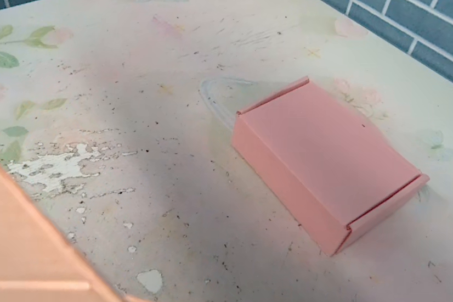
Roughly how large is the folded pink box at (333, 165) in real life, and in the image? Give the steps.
True size ≈ 15.5 cm
Edge pixels: (273, 94), (381, 221)
Apparent size = √((381 - 273)² + (221 - 94)²) = 167 px
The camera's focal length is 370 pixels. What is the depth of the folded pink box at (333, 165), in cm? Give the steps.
Depth = focal length · true size / apparent size = 370 · 15.5 / 167 = 34.3 cm
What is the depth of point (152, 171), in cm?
38.4
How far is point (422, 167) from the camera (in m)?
0.400
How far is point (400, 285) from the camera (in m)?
0.315
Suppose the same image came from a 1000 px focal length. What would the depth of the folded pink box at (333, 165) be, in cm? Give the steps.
Depth = focal length · true size / apparent size = 1000 · 15.5 / 167 = 92.8 cm
